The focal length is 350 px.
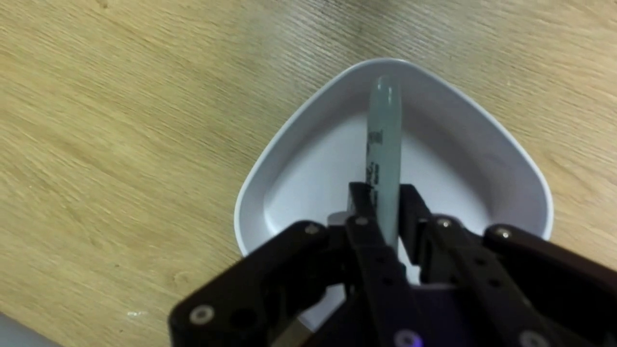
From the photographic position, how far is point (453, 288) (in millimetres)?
96

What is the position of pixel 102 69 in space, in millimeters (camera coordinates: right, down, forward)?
(-173, -88, 295)

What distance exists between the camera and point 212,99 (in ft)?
0.96

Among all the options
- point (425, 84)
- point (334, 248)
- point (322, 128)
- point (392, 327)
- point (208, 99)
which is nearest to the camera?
point (392, 327)

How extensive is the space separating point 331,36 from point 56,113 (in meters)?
0.24

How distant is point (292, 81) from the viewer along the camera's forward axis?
28.8cm

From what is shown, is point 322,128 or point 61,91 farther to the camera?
point 61,91

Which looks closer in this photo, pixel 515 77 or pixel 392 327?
pixel 392 327

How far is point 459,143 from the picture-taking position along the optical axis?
269 millimetres

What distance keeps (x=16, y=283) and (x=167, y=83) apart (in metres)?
0.22

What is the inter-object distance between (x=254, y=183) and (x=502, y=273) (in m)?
0.18

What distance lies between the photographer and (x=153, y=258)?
30.0 centimetres

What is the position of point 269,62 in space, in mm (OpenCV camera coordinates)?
(-33, -92, 288)

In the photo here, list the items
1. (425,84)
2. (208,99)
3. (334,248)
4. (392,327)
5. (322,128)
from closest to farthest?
(392,327), (334,248), (425,84), (322,128), (208,99)

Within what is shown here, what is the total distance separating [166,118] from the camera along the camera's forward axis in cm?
29.4

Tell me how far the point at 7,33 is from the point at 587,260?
413 mm

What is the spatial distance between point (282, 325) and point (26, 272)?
1.032ft

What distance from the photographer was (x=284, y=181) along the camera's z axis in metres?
0.28

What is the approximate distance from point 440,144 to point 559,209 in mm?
110

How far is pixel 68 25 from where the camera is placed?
29.5cm

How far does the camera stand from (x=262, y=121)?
29.0 centimetres

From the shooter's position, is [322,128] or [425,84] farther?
[322,128]

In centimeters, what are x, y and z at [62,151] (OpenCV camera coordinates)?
(-21.0, -2.0, 29.9)
